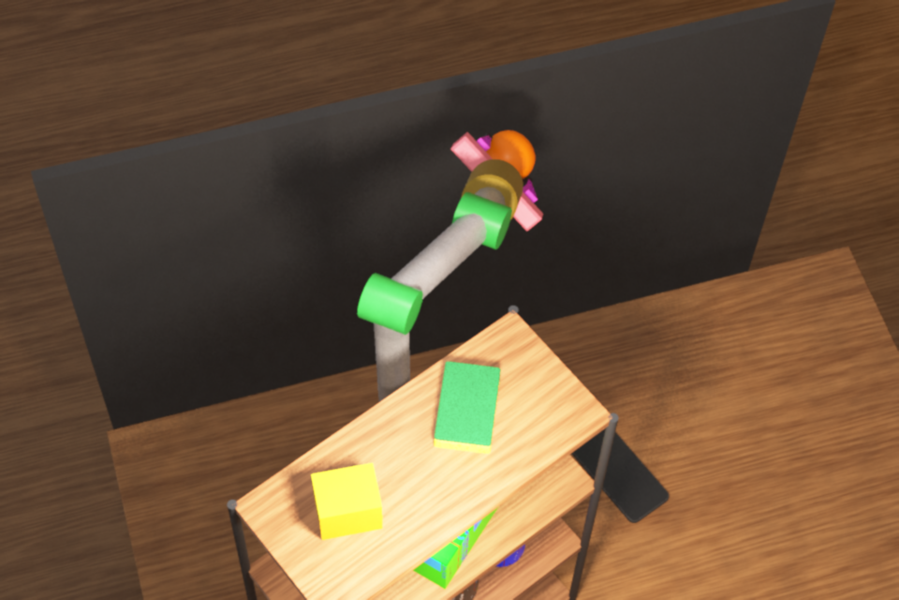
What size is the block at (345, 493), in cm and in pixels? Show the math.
Real size ≈ 7.4 cm
Edge pixels: (341, 469), (353, 534)
Size in pixels = sqrt((353 - 341)^2 + (534 - 469)^2) = 66 px
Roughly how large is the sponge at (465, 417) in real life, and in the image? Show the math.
Real size ≈ 10.1 cm
Edge pixels: (461, 449), (472, 364)
Size in pixels = sqrt((472 - 461)^2 + (449 - 364)^2) = 86 px
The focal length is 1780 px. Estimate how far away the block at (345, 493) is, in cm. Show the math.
Distance from the camera = focal length * real size / size in pixels = 1780 * 7.4 / 66 = 199.6 cm
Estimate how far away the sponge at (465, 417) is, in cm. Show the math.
Distance from the camera = focal length * real size / size in pixels = 1780 * 10.1 / 86 = 209.0 cm
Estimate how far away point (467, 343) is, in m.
2.068
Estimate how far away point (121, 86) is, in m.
3.887
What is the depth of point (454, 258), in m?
2.162
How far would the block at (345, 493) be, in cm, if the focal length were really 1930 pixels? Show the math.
Distance from the camera = focal length * real size / size in pixels = 1930 * 7.4 / 66 = 216.4 cm
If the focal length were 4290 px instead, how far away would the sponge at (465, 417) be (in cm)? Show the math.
Distance from the camera = focal length * real size / size in pixels = 4290 * 10.1 / 86 = 503.8 cm
